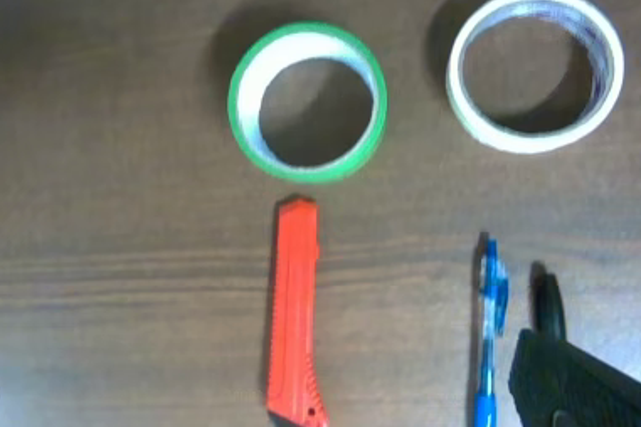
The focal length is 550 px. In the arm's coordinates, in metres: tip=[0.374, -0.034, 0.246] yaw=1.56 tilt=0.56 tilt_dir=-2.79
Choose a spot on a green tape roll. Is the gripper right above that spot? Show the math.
Green tape roll: pixel (305, 41)
Where the gripper would land: (347, 247)
Gap right in the picture ≈ -0.021 m
Gap up in the picture ≈ 0.124 m
Picture right, in the arm's axes = (cos(yaw), sin(yaw)) = (cos(1.56), sin(1.56)) = (0.011, 1.000)
Picture up, in the arm's axes = (-sin(yaw), cos(yaw)) = (-1.000, 0.011)
Move = gap right × picture right + gap up × picture up = -0.021 × (0.011, 1.000) + 0.124 × (-1.000, 0.011) = (-0.124, -0.020) m
New position = tip + move = (0.374, -0.034) + (-0.124, -0.020) = (0.250, -0.054) m
Length of the move = √((-0.124)² + (-0.020)²) = 0.126 m
Lined up (within 0.02 m)? 0.126 ≥ 0.02, so no
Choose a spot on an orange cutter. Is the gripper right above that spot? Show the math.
Orange cutter: pixel (293, 400)
Where the gripper would land: (347, 247)
Gap right in the picture ≈ -0.033 m
Gap up in the picture ≈ -0.092 m
Picture right, in the arm's axes = (cos(yaw), sin(yaw)) = (cos(1.56), sin(1.56)) = (0.011, 1.000)
Picture up, in the arm's axes = (-sin(yaw), cos(yaw)) = (-1.000, 0.011)
Move = gap right × picture right + gap up × picture up = -0.033 × (0.011, 1.000) + (-0.092) × (-1.000, 0.011) = (0.092, -0.034) m
New position = tip + move = (0.374, -0.034) + (0.092, -0.034) = (0.466, -0.068) m
Length of the move = √(0.092² + (-0.034)²) = 0.098 m
Lined up (within 0.02 m)? 0.098 ≥ 0.02, so no
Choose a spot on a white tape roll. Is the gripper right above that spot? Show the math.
White tape roll: pixel (552, 5)
Where the gripper would land: (347, 247)
Gap right in the picture ≈ 0.119 m
Gap up in the picture ≈ 0.141 m
Picture right, in the arm's axes = (cos(yaw), sin(yaw)) = (cos(1.56), sin(1.56)) = (0.011, 1.000)
Picture up, in the arm's axes = (-sin(yaw), cos(yaw)) = (-1.000, 0.011)
Move = gap right × picture right + gap up × picture up = 0.119 × (0.011, 1.000) + 0.141 × (-1.000, 0.011) = (-0.140, 0.121) m
New position = tip + move = (0.374, -0.034) + (-0.140, 0.121) = (0.234, 0.087) m
Length of the move = √((-0.140)² + 0.121²) = 0.185 m
Lined up (within 0.02 m)? 0.185 ≥ 0.02, so no
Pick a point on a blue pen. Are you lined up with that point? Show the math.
Blue pen: pixel (492, 268)
Where the gripper would land: (347, 247)
Gap right in the picture ≈ 0.084 m
Gap up in the picture ≈ -0.010 m
Picture right, in the arm's axes = (cos(yaw), sin(yaw)) = (cos(1.56), sin(1.56)) = (0.011, 1.000)
Picture up, in the arm's axes = (-sin(yaw), cos(yaw)) = (-1.000, 0.011)
Move = gap right × picture right + gap up × picture up = 0.084 × (0.011, 1.000) + (-0.010) × (-1.000, 0.011) = (0.011, 0.084) m
New position = tip + move = (0.374, -0.034) + (0.011, 0.084) = (0.385, 0.050) m
Length of the move = √(0.011² + 0.084²) = 0.085 m
Lined up (within 0.02 m)? 0.085 ≥ 0.02, so no
